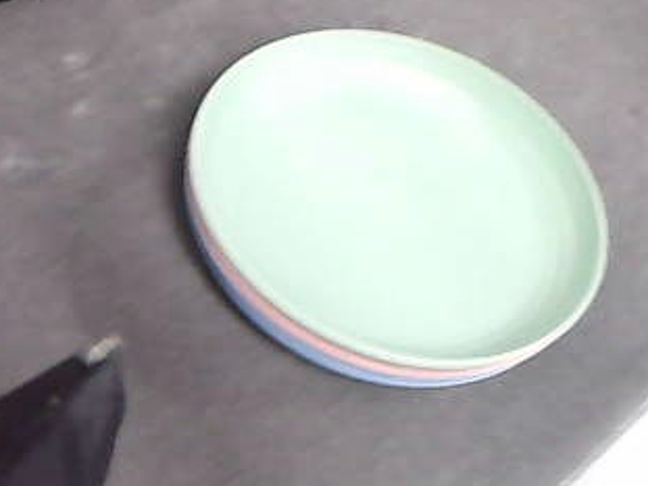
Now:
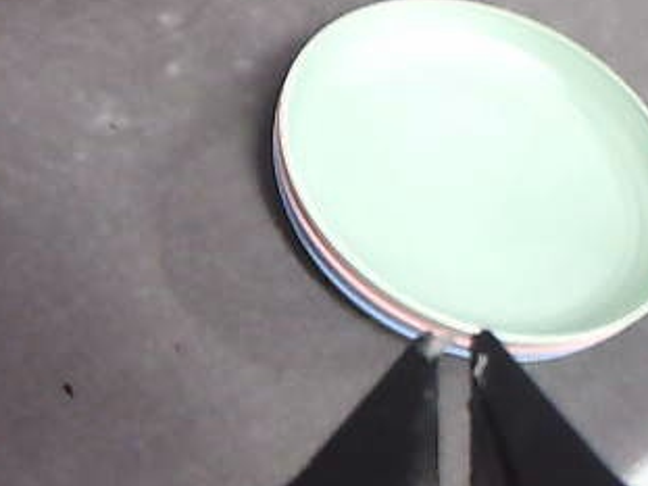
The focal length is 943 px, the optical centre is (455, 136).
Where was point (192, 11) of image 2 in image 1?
[98, 50]
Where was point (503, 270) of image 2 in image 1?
[424, 295]
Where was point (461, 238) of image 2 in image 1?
[382, 266]
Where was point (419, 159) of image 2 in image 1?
[337, 189]
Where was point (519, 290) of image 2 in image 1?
[442, 315]
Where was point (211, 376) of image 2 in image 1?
[128, 421]
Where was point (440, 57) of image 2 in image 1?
[355, 87]
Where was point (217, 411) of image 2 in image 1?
[135, 456]
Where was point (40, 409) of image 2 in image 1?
out of view
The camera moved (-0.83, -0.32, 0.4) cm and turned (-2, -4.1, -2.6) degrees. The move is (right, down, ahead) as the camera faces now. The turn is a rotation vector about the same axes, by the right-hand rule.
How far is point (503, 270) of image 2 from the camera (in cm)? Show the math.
In image 1: (424, 295)
Lens distortion: small
With the camera's turn undone = (424, 295) rotated by (2, 4.1, 2.6) degrees = (485, 261)
Parallax in x = 485 - 503 = -18 px
Pixels from centre = 485 - 455 = 30 px
Depth = (focal length * move right - pixels from centre * move ahead) / parallax = (943 * (-0.83) - 30 * 0.4) / (-18) = (-782.69 - 12) / (-18) = -794.69 / (-18) = 44.1 cm
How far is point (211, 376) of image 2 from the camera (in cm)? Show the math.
In image 1: (128, 421)
Lens distortion: small
With the camera's turn undone = (128, 421) rotated by (2, 4.1, 2.6) degrees = (193, 367)
Parallax in x = 193 - 211 = -18 px
Pixels from centre = 193 - 455 = -262 px
Depth = (focal length * move right - pixels from centre * move ahead) / parallax = (943 * (-0.83) - (-262) * 0.4) / (-18) = (-782.69 - (-104.8)) / (-18) = -677.89 / (-18) = 37.7 cm
